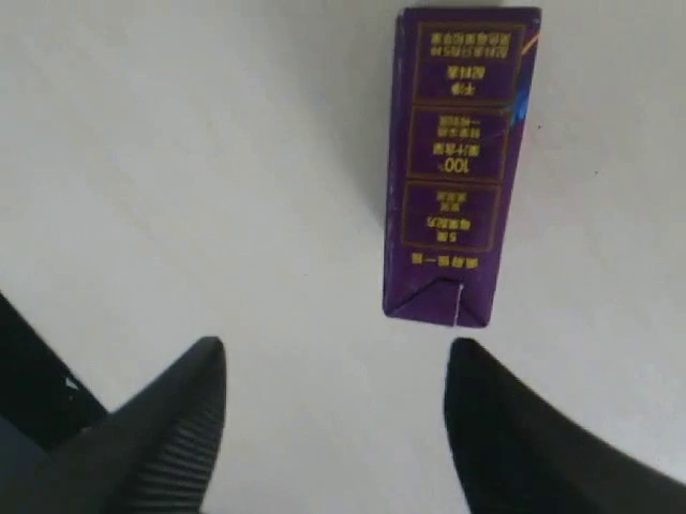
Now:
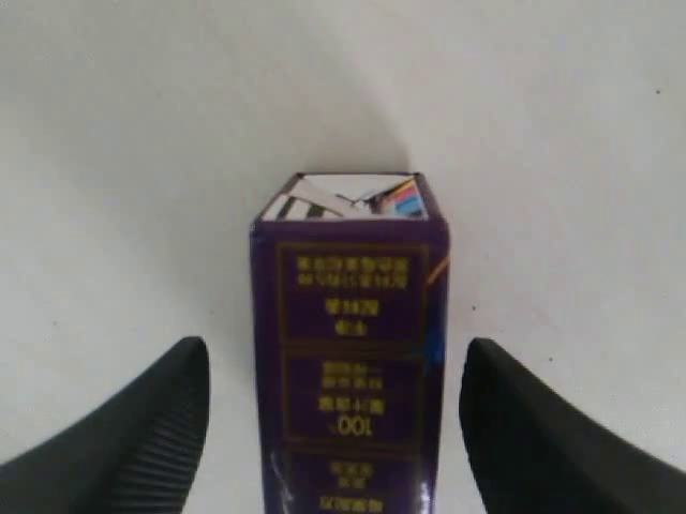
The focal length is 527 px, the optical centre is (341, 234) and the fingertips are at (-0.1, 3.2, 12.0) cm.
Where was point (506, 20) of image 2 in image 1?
out of view
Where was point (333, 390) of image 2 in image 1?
[444, 138]
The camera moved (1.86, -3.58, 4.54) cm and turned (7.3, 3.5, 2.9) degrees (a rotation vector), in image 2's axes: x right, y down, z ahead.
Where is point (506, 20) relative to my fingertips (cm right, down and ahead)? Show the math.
Same point in image 1: out of view, so can't triangulate
Depth ≈ 12.4 cm
Right of the camera = (x − centre x) × depth / focal length = (506 − 341) × 12.4 / 527 = 3.9 cm
Down from the camera = (y − centre y) × depth / focal length = (20 − 234) × 12.4 / 527 = -5.0 cm
From the fingertips = (right, down, depth) − fingertips = (3.9, -5.0, 12.4) − (-0.1, 3.2, 12.0) = (4.0, -8.2, 0.4) cm
Between the fingers? no
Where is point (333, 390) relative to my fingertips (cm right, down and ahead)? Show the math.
Same point in image 1: (444, 138)
Lens distortion: small
With the camera's turn undone = (444, 138) rotated by (-7.3, -3.5, -2.9) degrees = (406, 203)
Shift in y = 203 − 390 = -187 px
Pixels from centre = 203 − 234 = -31 px
Depth = (focal length × move down − pixels from centre × move ahead) / shift = (527 × (-3.58) − (-31) × 4.54) / (-187) = (-1886.66 − (-140.74)) / (-187) = -1745.92 / (-187) = 9.3 cm
Right of the camera = (x − centre x) × depth / focal length = (333 − 341) × 9.3 / 527 = -0.1 cm
Down from the camera = (y − centre y) × depth / focal length = (390 − 234) × 9.3 / 527 = 2.8 cm
From the fingertips = (right, down, depth) − fingertips = (-0.1, 2.8, 9.3) − (-0.1, 3.2, 12.0) = (0.0, -0.4, -2.7) cm
Between the fingers? maybe
